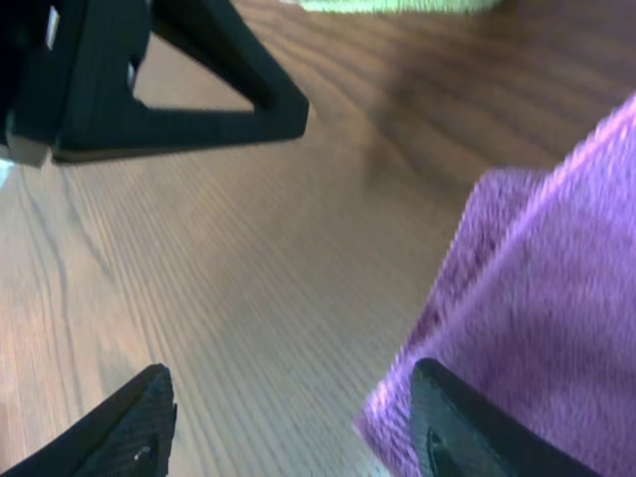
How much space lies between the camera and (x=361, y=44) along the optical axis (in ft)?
0.801

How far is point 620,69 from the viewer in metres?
0.160

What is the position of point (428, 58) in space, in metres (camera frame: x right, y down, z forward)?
(0.053, -0.087, 0.213)

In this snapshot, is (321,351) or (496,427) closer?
(496,427)

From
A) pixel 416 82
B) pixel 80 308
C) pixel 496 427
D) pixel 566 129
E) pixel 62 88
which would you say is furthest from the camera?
pixel 80 308

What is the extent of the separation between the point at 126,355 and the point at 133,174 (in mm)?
159

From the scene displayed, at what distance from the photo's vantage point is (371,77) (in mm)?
230

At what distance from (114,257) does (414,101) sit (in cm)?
25.4

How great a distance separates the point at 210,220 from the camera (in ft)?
0.889

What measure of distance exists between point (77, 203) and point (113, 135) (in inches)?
14.62

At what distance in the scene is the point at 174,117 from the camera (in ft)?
0.360

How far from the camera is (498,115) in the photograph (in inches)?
7.12

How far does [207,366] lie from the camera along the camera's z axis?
0.229 meters

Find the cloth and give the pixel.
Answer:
[581,265]

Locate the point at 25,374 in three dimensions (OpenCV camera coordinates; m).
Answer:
(-0.261, 0.121, 0.361)

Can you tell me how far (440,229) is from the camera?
0.178 meters

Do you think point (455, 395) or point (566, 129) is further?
point (566, 129)

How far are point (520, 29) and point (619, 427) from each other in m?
0.155
